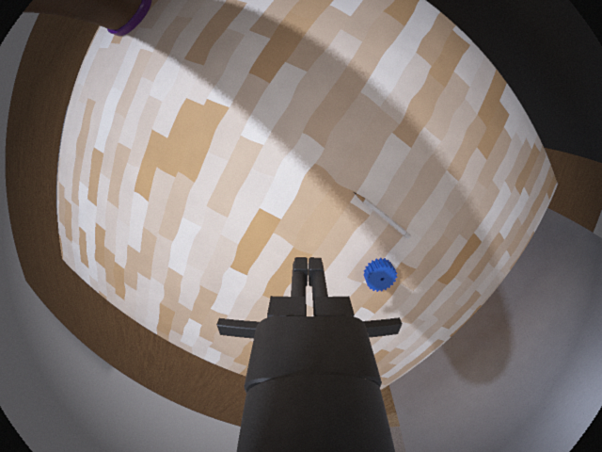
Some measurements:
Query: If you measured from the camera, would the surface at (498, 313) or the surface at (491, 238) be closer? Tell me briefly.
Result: Closer: the surface at (491, 238)
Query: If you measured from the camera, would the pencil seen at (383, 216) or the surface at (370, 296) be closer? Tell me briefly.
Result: Closer: the pencil seen at (383, 216)
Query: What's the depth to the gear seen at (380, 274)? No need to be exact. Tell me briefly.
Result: About 293 millimeters.
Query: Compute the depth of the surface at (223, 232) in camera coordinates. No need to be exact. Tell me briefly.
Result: Close to 296 millimeters.
